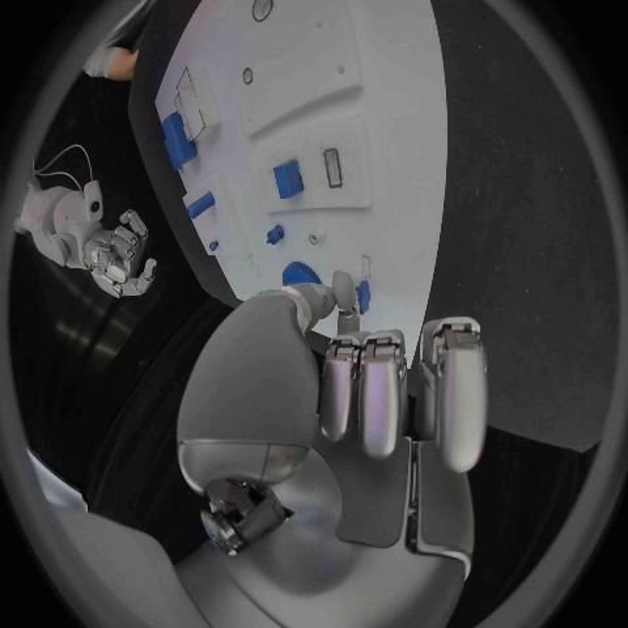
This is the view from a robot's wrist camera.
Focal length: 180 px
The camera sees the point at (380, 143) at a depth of 0.094 meters.
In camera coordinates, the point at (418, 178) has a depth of 0.095 meters.
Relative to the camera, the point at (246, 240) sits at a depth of 0.240 meters.
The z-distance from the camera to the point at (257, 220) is 0.207 meters.
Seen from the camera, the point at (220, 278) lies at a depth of 0.407 meters.
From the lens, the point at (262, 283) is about 0.295 meters away.
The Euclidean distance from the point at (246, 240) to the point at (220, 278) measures 0.221 meters.
